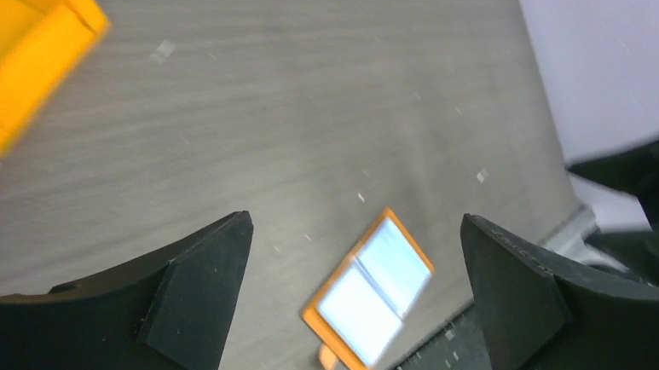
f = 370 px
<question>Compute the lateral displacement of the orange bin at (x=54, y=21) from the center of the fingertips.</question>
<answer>198 millimeters left.</answer>
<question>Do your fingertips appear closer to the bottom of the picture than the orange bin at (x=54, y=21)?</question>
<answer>Yes.</answer>
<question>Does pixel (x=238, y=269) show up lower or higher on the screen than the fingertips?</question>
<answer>Lower.</answer>
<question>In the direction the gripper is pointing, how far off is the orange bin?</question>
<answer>Approx. 148 millimeters.</answer>
